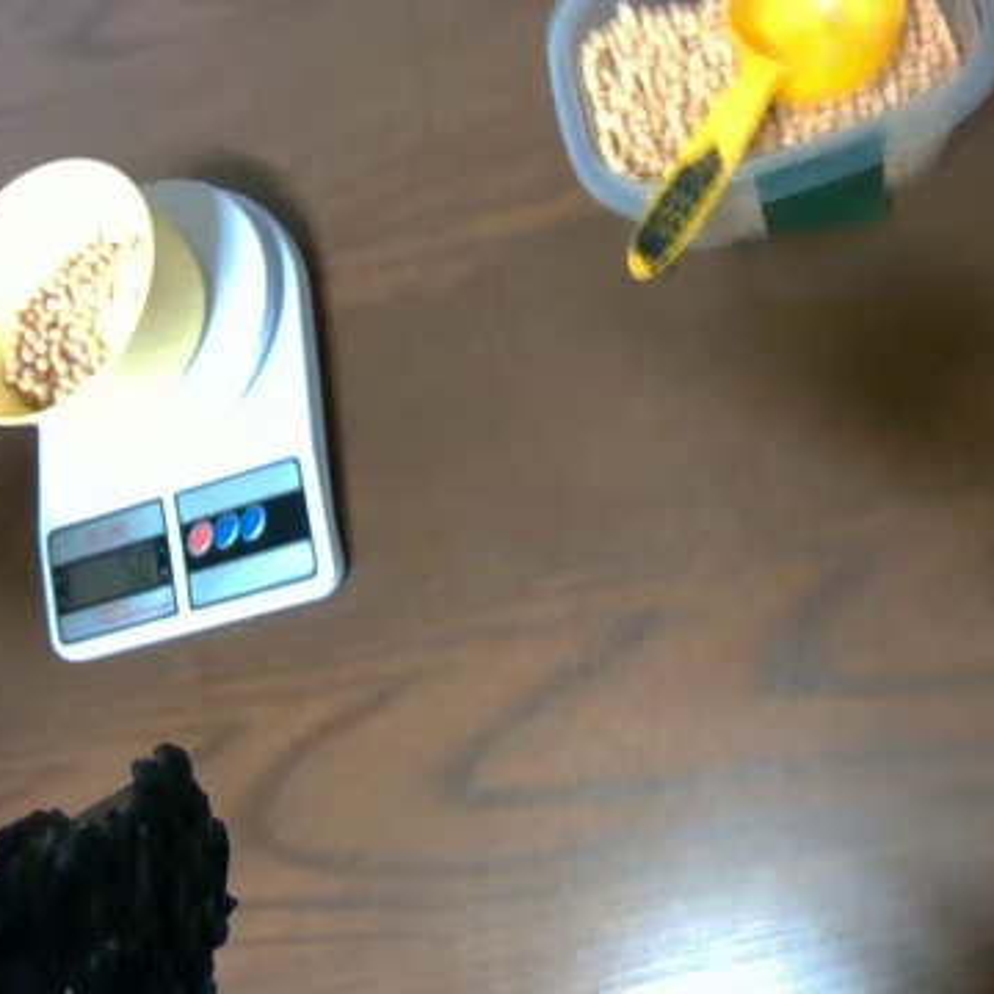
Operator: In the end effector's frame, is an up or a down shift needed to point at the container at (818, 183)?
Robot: To aim directly at the container at (818, 183), the end effector must shift, in its own frame, up.
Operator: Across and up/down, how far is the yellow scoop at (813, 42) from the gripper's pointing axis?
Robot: You'd move 6.2 cm to the right and 8.5 cm up.
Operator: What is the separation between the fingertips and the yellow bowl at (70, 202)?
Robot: 42.7 cm, roughly.
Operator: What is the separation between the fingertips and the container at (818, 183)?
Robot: 26.2 cm, roughly.
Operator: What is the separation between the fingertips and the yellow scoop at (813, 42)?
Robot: 30.9 cm, roughly.
